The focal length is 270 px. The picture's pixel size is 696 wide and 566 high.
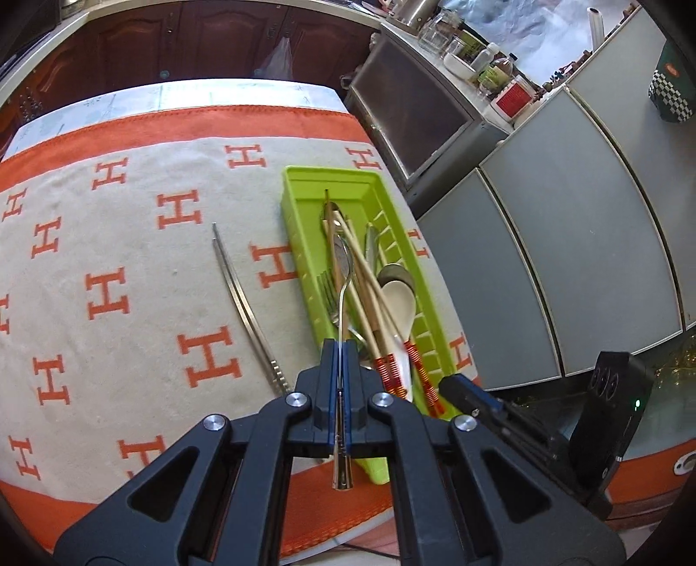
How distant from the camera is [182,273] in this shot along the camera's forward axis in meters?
0.211

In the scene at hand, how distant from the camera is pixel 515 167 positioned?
0.489 meters

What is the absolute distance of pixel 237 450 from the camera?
0.061m

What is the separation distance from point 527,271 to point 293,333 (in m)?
0.537

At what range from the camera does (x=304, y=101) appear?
39.3cm

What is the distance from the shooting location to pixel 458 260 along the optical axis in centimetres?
67.6

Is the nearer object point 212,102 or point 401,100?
point 212,102

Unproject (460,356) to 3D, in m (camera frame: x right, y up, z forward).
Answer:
(0.149, -0.103, 0.298)

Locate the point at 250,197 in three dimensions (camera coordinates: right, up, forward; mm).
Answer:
(-98, 82, 271)

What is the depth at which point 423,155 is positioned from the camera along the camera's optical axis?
0.704m

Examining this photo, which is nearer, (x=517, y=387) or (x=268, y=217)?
(x=268, y=217)

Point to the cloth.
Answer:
(109, 261)

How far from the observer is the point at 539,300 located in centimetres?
47.5

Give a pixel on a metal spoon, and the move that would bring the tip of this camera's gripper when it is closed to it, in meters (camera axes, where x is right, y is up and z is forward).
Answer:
[344, 270], offset (0.003, 0.038, 0.128)

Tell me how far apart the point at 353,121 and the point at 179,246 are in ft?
1.156

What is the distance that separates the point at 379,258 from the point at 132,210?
0.279 metres

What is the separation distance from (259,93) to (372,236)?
1.034 feet

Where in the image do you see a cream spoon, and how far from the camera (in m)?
[398, 301], 0.267 m

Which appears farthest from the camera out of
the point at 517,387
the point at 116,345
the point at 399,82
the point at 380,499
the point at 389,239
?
the point at 399,82

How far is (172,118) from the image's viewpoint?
0.879 ft

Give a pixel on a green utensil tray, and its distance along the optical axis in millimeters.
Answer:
(300, 244), 227 millimeters
